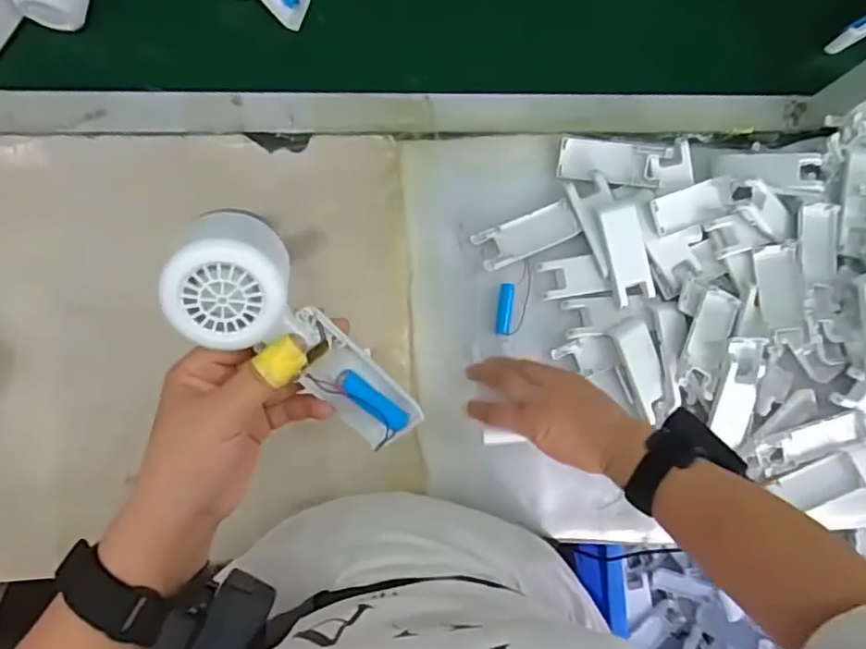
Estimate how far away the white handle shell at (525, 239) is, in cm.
61.3
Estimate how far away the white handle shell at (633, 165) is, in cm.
61.1
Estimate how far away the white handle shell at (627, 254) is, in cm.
60.8
